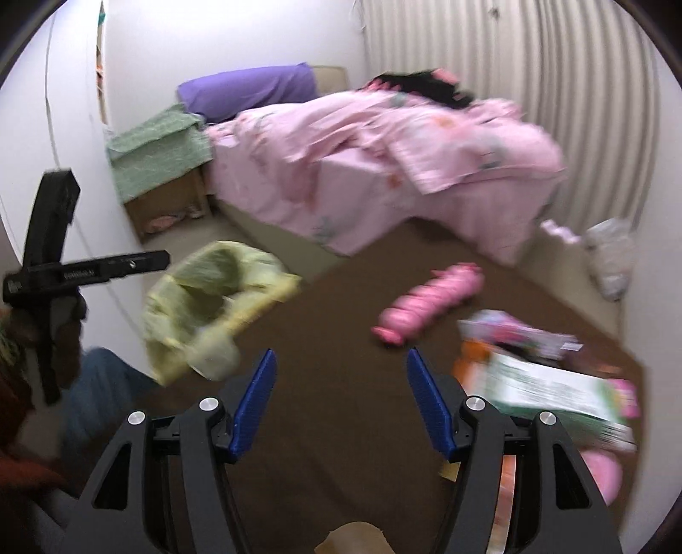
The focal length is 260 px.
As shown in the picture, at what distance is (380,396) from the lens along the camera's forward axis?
0.217m

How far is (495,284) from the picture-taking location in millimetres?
320

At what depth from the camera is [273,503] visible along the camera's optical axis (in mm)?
146

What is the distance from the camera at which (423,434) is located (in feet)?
0.622

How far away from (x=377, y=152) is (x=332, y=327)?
0.408 m

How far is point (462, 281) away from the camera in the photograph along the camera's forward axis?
11.26 inches

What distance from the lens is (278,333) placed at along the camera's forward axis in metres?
0.266

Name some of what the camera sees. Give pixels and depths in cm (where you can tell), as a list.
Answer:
- crumpled clear plastic bag [609, 256]
- yellow trash bag [204, 294]: 41.5 cm
- green-covered nightstand [162, 149]: 121.6 cm
- pink wrapped roll [430, 298]: 27.2 cm

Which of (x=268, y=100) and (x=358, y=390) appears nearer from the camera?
(x=358, y=390)

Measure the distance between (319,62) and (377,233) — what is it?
2.396m

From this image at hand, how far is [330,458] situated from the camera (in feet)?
0.578

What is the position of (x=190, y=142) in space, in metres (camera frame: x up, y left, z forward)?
(0.896, 0.940, 1.260)

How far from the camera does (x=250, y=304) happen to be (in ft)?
0.912

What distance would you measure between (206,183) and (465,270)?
6.213 feet

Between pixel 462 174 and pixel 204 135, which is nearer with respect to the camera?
pixel 462 174

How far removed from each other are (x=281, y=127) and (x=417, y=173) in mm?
428

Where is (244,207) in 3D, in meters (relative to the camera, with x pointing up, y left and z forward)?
(0.395, 0.484, 1.219)

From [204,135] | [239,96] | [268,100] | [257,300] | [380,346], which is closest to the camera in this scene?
[380,346]
